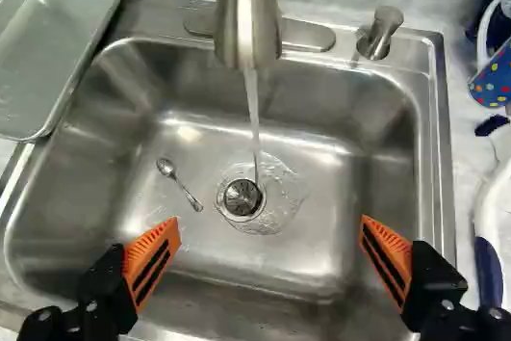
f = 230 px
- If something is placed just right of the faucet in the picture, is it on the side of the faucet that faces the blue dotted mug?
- Yes
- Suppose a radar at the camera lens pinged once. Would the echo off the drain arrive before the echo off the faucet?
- No
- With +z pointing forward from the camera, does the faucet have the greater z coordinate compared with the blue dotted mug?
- No
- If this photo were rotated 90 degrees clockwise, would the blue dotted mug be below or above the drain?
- Below
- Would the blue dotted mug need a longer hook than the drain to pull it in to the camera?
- No
